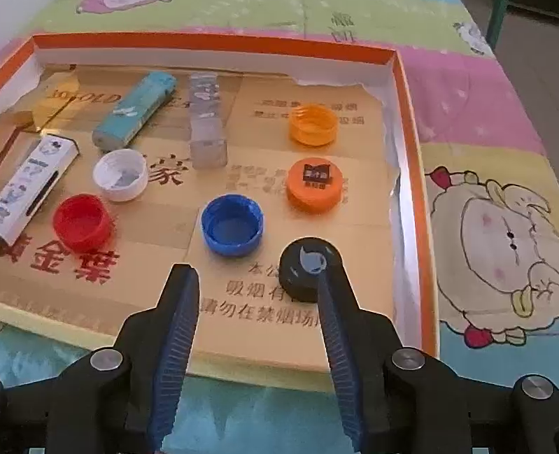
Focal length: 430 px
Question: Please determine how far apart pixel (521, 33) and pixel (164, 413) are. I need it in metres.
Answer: 1.954 metres.

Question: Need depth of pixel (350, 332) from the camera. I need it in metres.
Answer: 0.094 metres.

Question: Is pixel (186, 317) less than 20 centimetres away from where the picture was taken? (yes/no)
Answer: Yes.

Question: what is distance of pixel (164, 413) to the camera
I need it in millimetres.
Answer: 78 millimetres.

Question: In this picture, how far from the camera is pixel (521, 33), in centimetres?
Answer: 149.6 centimetres.

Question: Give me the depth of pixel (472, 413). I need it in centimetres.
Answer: 7.2 centimetres.

